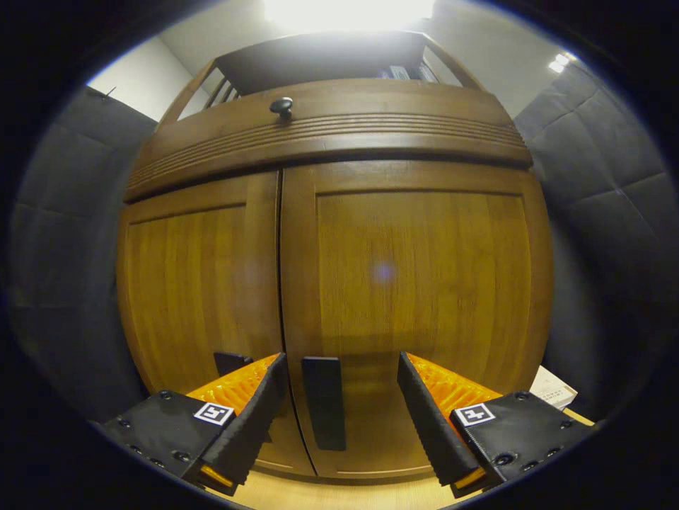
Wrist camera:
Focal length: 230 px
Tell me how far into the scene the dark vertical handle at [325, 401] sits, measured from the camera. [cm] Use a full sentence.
Along the camera's viewing axis, the dark vertical handle at [325, 401] is 15.6 centimeters out.
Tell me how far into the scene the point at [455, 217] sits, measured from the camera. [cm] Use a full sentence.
Along the camera's viewing axis, the point at [455, 217] is 17.1 centimeters out.
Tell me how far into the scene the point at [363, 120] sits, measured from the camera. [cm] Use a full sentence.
Along the camera's viewing axis, the point at [363, 120] is 18.6 centimeters out.
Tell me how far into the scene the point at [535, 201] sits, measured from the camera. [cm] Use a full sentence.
Along the camera's viewing axis, the point at [535, 201] is 16.5 centimeters out.
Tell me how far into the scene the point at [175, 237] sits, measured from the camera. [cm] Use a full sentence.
Along the camera's viewing axis, the point at [175, 237] is 19.1 centimeters out.
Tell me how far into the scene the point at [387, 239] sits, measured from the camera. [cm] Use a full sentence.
Along the camera's viewing axis, the point at [387, 239] is 17.4 centimeters out.
